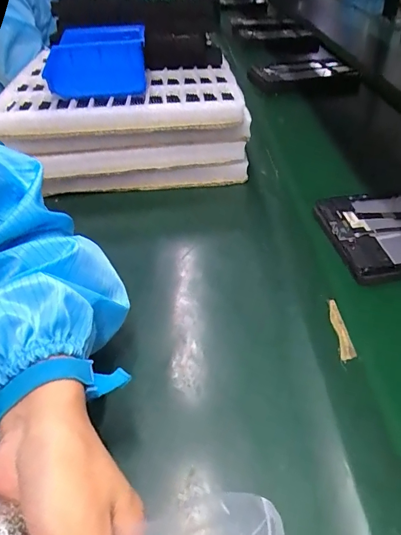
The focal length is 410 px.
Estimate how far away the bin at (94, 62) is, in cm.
55.0
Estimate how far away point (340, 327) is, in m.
0.388
